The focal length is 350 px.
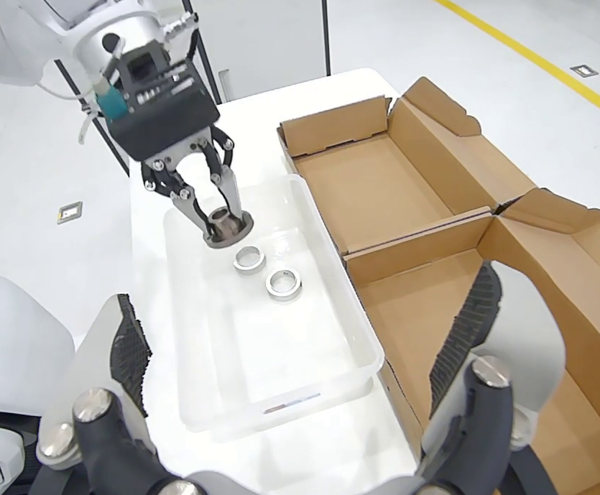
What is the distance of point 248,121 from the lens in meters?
0.765

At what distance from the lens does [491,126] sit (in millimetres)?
1745

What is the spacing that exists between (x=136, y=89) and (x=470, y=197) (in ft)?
1.468

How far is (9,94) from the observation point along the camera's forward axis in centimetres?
255.8

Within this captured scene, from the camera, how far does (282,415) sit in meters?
0.385

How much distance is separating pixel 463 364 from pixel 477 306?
18 mm

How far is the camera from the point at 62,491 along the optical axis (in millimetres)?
69

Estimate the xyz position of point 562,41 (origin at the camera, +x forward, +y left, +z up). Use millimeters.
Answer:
(2205, -1720, 1373)

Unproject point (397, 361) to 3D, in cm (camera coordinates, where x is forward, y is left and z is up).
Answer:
(40.5, -11.3, -13.6)

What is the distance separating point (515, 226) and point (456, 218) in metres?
0.080

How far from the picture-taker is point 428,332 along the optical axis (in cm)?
42.2

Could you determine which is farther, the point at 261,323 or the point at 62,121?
the point at 62,121

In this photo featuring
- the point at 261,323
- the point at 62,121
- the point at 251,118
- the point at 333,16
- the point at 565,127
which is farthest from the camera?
the point at 333,16

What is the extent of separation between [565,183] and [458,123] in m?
1.085

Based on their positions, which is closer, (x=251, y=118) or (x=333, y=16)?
(x=251, y=118)

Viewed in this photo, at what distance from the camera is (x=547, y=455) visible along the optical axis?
1.054 feet

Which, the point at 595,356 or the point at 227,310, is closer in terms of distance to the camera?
the point at 595,356

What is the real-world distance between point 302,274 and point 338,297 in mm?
85

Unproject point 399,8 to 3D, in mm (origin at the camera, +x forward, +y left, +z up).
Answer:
(2779, -772, 1887)

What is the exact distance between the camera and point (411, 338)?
42.1 cm

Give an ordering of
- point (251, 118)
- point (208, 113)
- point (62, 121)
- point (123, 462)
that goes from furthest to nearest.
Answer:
1. point (62, 121)
2. point (251, 118)
3. point (208, 113)
4. point (123, 462)

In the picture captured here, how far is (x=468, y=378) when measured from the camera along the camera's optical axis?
0.072m

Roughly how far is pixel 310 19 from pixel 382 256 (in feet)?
2.880
